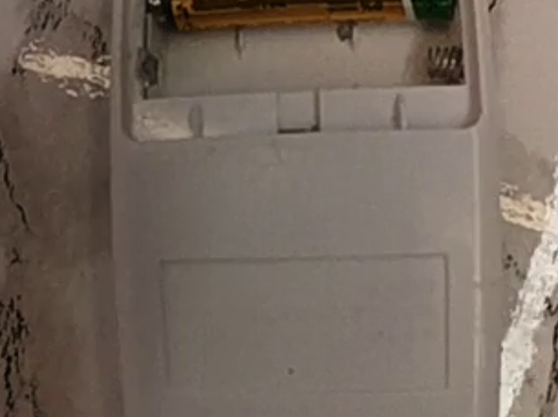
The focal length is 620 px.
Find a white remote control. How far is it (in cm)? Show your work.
Position in the image: (306, 364)
Opposite edges: (116, 281), (500, 274)
Span in pixels = √((500 - 116)² + (281 - 274)²) = 384 px
Physical span ≈ 5.2 cm
Depth = focal length × physical span / span in pixels = 620 × 5.2 / 384 = 8.4 cm
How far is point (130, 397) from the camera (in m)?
0.083
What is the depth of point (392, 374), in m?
0.079
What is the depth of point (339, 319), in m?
0.079
